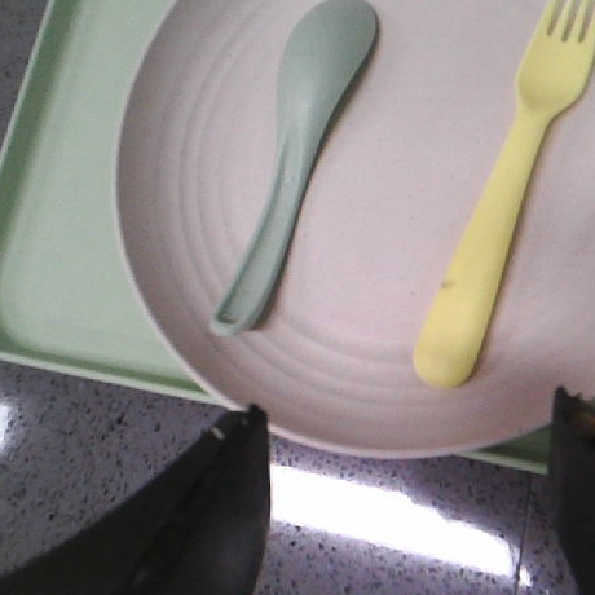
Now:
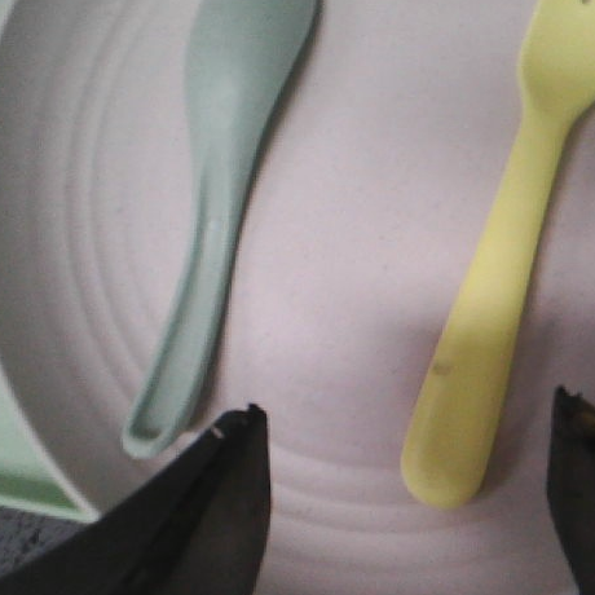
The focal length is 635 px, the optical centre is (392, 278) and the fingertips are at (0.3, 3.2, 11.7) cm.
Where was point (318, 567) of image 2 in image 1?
[348, 423]
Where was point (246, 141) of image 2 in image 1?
[317, 123]
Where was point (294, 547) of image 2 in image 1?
[330, 412]
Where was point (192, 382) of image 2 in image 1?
[262, 290]
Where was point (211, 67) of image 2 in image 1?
[298, 69]
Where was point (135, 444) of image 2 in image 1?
[218, 326]
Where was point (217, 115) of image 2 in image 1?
[299, 103]
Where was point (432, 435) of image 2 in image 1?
[437, 334]
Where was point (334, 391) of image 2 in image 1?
[366, 306]
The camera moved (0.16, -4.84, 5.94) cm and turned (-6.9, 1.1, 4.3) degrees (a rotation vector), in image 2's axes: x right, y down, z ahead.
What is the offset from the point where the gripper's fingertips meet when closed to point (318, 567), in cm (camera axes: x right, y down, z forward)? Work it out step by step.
In image 1: (348, 423)
Lens distortion: small
With the camera's turn undone = (348, 423) rotated by (6.9, -1.1, -4.3) degrees = (345, 348)
Disparity in y = 348 - 567 = -219 px
Pixels from centre = 348 - 278 = 70 px
Depth = (focal length * move down - pixels from centre * move ahead) / disparity = (635 * (-4.84) - 70 * 5.94) / (-219) = (-3073.4 - 415.8) / (-219) = -3489.2 / (-219) = 15.9 cm
Right of the camera = (x - centre x) * depth / focal length = (318 - 392) * 15.9 / 635 = -1.9 cm
Down from the camera = (y - centre y) * depth / focal length = (567 - 278) * 15.9 / 635 = 7.2 cm
From the fingertips = (right, down, depth) - fingertips = (-1.9, 7.2, 15.9) - (0.3, 3.2, 11.7) = (-2.2, 4.0, 4.2) cm
Would closing now pinch that exact spot? no
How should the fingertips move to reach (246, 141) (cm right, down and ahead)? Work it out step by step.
In image 1: (317, 123)
Lens distortion: small
With the camera's turn undone = (317, 123) rotated by (6.9, -1.1, -4.3) degrees = (287, 46)
Disparity in y = 46 - 141 = -95 px
Pixels from centre = 46 - 278 = -232 px
Depth = (focal length * move down - pixels from centre * move ahead) / disparity = (635 * (-4.84) - (-232) * 5.94) / (-95) = (-3073.4 - (-1378.08)) / (-95) = -1695.32 / (-95) = 17.8 cm
Right of the camera = (x - centre x) * depth / focal length = (246 - 392) * 17.8 / 635 = -4.1 cm
Down from the camera = (y - centre y) * depth / focal length = (141 - 278) * 17.8 / 635 = -3.8 cm
From the fingertips = (right, down, depth) - fingertips = (-4.1, -3.8, 17.8) - (0.3, 3.2, 11.7) = (-4.4, -7.0, 6.1) cm
Would closing now pinch that exact spot? no
